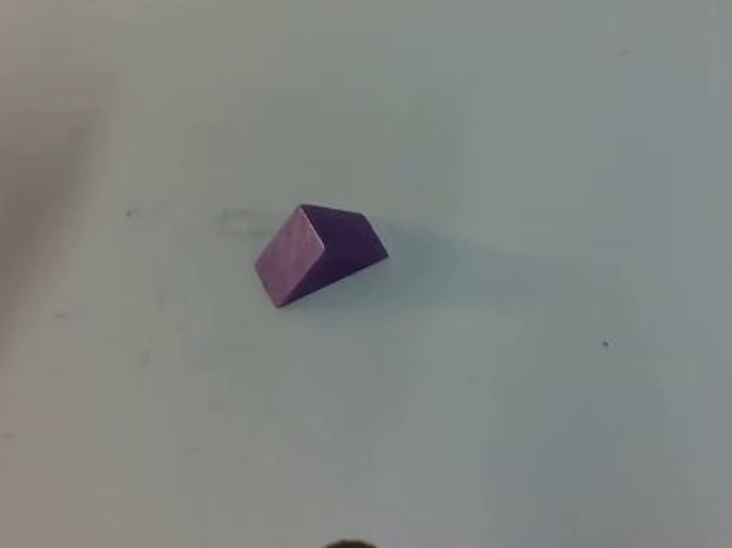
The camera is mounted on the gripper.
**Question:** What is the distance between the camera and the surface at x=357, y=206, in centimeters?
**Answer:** 52.0 cm

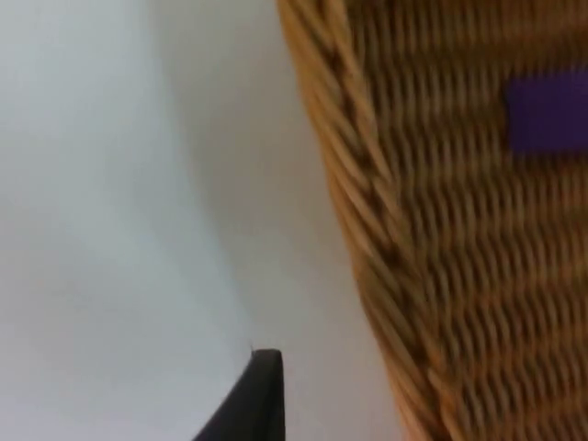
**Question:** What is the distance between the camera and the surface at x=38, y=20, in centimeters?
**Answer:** 18.7 cm

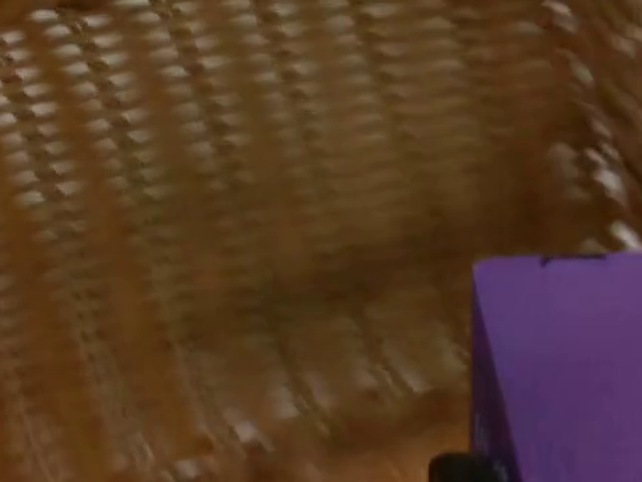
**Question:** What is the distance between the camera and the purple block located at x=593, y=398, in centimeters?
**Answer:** 10.9 cm

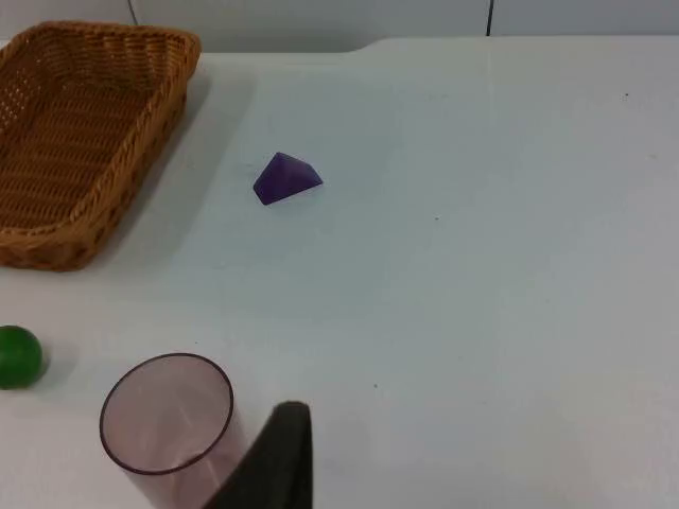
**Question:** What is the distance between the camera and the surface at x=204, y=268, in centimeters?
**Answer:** 52.9 cm

